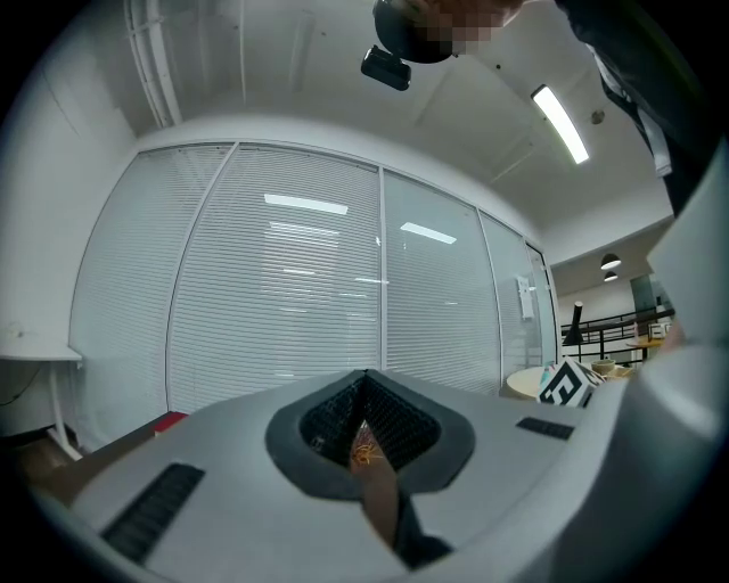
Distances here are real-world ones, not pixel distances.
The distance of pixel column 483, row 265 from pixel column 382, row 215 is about 970 mm.
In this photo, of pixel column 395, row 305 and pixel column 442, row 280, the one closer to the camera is pixel column 395, row 305.
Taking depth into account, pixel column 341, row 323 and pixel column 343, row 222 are 552 mm apart.
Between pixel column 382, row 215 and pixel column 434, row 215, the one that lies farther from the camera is pixel column 434, row 215.
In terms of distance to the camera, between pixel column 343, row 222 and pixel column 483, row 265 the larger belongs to pixel column 483, row 265.
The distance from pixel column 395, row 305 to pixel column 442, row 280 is 404 mm.
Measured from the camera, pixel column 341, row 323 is 792 mm away.
